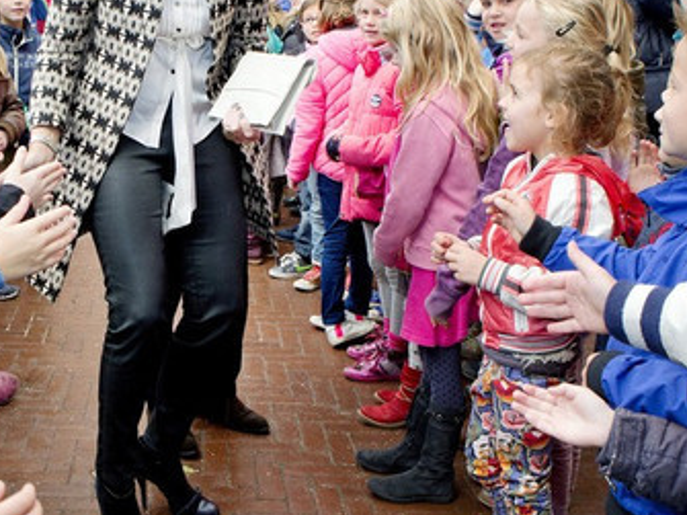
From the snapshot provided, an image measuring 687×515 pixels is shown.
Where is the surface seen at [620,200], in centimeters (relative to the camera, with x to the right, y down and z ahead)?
(74, -16, 290)

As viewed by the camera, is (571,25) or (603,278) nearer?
(603,278)

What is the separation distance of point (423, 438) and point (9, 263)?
226cm

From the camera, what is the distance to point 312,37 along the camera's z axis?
6453 mm

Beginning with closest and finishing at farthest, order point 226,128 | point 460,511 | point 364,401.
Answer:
point 226,128
point 460,511
point 364,401

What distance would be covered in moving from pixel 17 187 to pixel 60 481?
1640 mm

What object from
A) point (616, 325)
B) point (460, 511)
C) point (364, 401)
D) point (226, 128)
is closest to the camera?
point (616, 325)

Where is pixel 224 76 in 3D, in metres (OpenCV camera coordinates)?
(-0.38, -0.57, 3.21)

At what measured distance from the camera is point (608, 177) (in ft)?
9.47

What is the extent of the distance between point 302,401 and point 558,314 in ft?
8.02

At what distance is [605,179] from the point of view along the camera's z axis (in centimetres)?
288

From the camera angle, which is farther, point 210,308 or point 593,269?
point 210,308

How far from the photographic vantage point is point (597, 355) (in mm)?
2319

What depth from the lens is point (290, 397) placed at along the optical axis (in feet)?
14.9

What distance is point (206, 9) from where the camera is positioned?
3058 millimetres

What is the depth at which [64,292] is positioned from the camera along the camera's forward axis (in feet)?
18.9

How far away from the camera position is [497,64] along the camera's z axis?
490 centimetres

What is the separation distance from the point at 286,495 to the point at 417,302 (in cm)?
82

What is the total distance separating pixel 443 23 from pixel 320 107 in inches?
50.5

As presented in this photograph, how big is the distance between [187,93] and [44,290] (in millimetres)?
733

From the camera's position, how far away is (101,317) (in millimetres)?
5349

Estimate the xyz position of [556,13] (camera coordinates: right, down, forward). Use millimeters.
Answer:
(669, -778, 3309)

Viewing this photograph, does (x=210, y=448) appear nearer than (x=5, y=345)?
Yes
